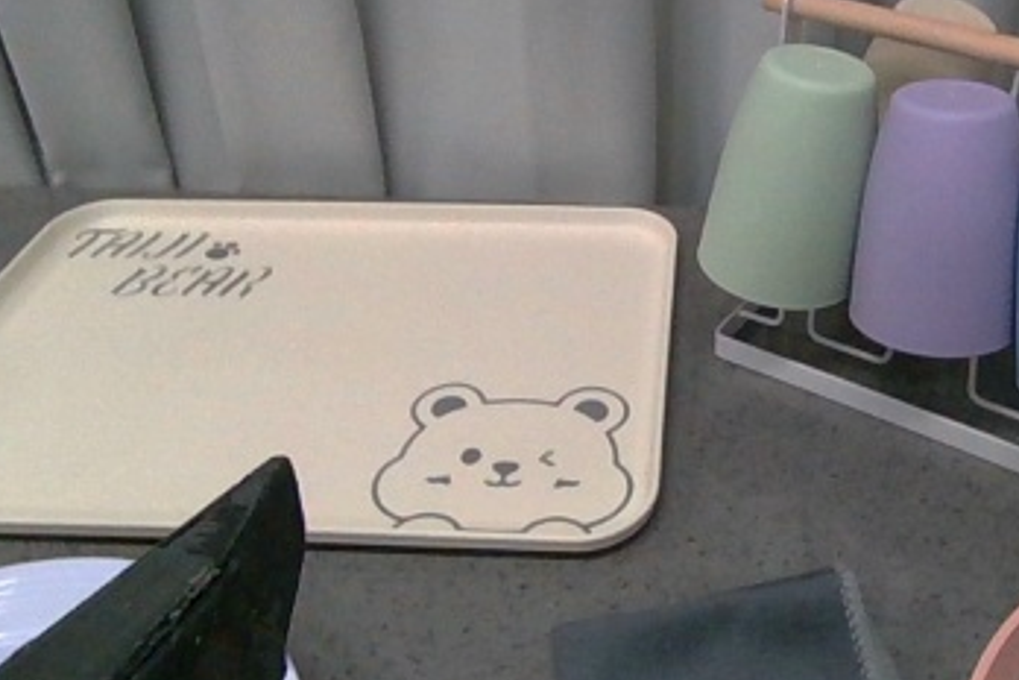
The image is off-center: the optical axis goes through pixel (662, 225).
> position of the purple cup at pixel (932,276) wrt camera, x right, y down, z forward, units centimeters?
(11.4, 2.2, 49.4)
